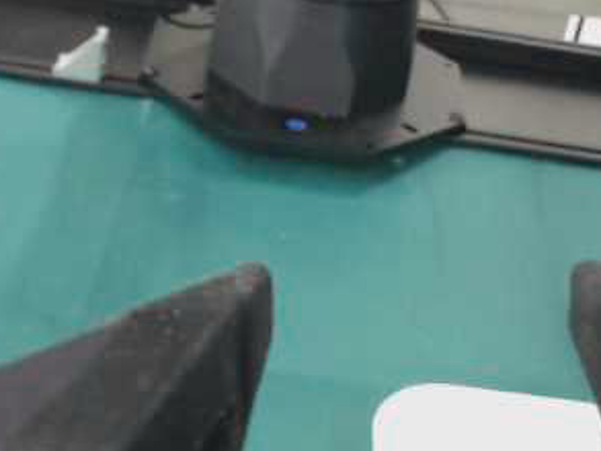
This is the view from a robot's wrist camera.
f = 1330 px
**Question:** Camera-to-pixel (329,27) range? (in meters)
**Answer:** 0.816

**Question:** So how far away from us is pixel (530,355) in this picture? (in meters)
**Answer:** 0.662

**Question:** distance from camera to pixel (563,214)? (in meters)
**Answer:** 0.796

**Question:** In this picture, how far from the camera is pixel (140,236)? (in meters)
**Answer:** 0.705

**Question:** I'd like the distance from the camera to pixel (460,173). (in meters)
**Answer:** 0.825

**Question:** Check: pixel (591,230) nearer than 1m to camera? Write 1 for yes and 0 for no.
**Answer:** 1

